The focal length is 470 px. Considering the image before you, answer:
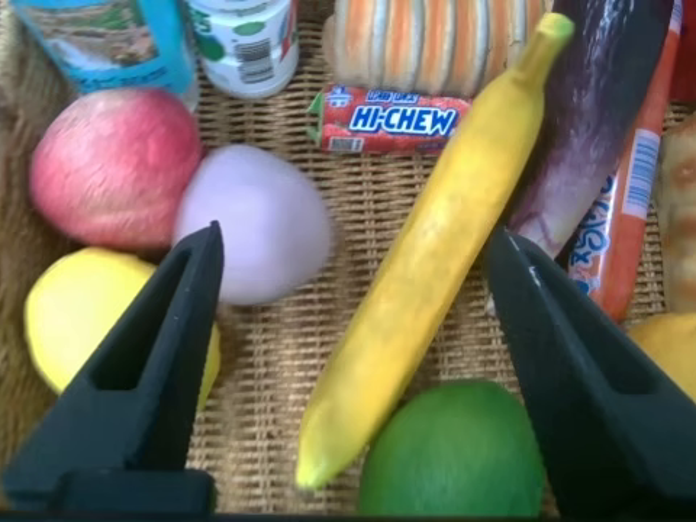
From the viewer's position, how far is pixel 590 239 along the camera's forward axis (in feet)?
0.728

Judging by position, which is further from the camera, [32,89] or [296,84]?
[296,84]

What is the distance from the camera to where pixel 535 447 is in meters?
0.175

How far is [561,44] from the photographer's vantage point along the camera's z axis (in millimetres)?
183

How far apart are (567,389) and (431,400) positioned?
0.093 meters

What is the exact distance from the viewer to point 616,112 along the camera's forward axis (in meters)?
0.204

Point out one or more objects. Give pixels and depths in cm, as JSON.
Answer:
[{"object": "yellow lemon", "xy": [96, 313], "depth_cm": 16.0}, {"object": "red apple", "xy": [118, 166], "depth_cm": 16.5}, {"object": "pale pink onion", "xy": [257, 225], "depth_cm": 17.9}, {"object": "red HI-CHEW candy pack", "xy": [393, 119], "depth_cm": 23.0}, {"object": "long yellow banana", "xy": [440, 261], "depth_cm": 20.1}]

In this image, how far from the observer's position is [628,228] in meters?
0.219

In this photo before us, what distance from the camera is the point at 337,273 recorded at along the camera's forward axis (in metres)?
0.234

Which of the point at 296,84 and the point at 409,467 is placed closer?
the point at 409,467

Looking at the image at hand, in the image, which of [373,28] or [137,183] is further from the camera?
[373,28]

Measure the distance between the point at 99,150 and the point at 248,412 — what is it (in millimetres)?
129

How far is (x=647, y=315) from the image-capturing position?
0.807ft

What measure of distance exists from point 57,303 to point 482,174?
171mm

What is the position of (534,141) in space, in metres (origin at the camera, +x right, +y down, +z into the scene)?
(0.078, -0.051, 0.204)

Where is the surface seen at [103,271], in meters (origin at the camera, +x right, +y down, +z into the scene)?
(-0.090, 0.004, 0.167)

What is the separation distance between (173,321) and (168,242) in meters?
0.110

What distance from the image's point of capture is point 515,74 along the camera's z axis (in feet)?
0.646
